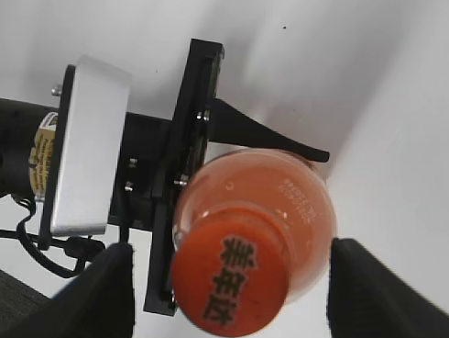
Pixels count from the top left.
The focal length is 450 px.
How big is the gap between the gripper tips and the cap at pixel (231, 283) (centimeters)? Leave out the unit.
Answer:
1.3
